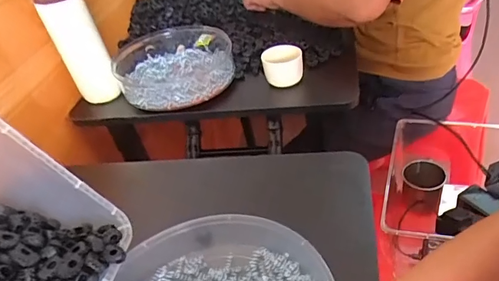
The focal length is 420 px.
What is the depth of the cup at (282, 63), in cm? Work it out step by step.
Opposite edges: (282, 44), (282, 88)
Real span ≈ 7.5 cm
Span in pixels = 88 - 44 = 44 px
Depth = focal length × real span / span in pixels = 420 × 7.5 / 44 = 71.6 cm
